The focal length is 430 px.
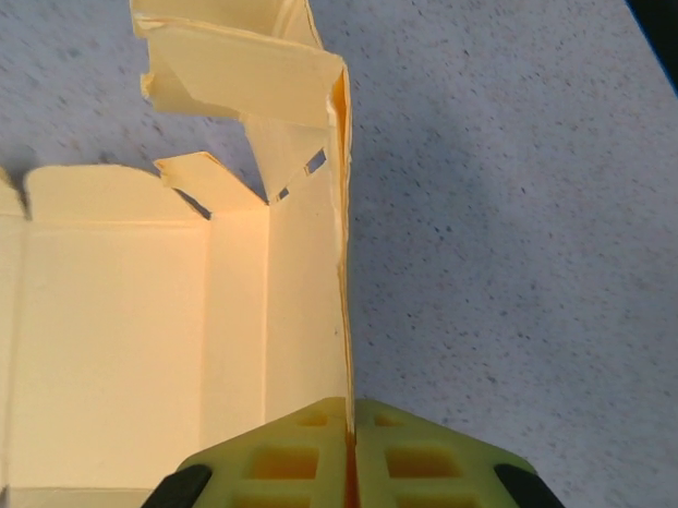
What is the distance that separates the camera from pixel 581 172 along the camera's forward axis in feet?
1.08

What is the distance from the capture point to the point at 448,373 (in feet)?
0.94

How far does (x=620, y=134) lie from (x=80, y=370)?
41.6cm

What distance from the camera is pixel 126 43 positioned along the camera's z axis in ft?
0.85

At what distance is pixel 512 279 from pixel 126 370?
0.26m

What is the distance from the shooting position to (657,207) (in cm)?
34.5

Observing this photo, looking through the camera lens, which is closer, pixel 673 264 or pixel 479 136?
pixel 479 136

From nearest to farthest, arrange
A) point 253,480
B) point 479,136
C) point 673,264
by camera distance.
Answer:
point 253,480
point 479,136
point 673,264

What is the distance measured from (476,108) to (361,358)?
19.8 cm

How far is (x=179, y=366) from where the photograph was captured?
9.06 inches

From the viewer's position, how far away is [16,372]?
21.6 centimetres

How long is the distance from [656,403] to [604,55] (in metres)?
0.28

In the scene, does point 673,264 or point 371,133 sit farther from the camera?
point 673,264

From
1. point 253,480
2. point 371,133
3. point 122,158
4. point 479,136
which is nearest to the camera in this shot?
point 253,480

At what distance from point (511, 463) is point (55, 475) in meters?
0.24

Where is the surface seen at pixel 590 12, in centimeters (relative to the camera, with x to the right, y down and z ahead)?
(20.7, -19.9, 34.9)

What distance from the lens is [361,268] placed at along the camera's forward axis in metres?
0.28

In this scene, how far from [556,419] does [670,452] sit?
0.11 m

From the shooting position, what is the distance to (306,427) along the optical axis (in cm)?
7.5

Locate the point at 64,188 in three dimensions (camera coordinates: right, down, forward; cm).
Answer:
(-14.0, -3.4, 21.8)

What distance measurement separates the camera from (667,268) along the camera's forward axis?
0.34 meters

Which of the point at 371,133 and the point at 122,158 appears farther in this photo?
the point at 371,133

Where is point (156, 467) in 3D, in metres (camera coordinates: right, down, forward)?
(-0.095, 0.111, 0.220)
